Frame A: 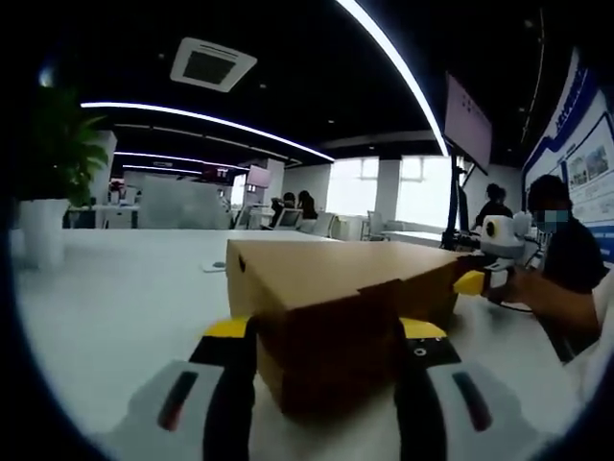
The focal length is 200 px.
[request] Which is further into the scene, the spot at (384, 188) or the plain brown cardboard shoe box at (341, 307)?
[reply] The spot at (384, 188), by depth.
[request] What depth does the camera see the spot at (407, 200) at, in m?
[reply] The camera is 4.81m from the spot at (407, 200).
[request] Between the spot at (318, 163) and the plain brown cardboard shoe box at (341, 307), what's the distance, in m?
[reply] Around 6.39m.
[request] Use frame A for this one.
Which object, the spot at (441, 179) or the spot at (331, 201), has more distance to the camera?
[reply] The spot at (331, 201) is the more distant one.
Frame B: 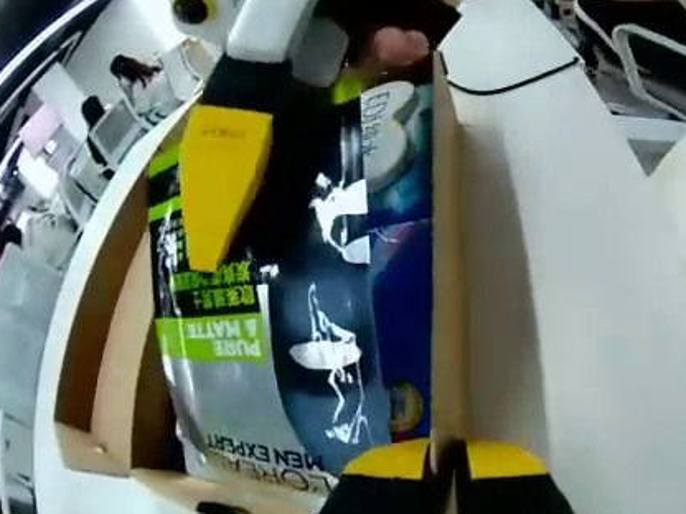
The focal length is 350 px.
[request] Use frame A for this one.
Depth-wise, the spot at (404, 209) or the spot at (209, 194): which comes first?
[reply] Looks like the spot at (209, 194).
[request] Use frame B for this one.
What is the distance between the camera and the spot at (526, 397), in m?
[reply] It's roughly 0.14m from the lens.
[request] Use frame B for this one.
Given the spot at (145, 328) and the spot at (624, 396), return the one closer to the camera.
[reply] The closer one is the spot at (624, 396).
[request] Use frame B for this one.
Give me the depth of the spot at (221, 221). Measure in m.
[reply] It's 0.10m away.
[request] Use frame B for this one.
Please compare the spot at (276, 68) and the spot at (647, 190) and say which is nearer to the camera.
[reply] That's the spot at (276, 68).
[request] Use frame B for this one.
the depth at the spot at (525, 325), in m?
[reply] The camera is 0.16m from the spot at (525, 325).
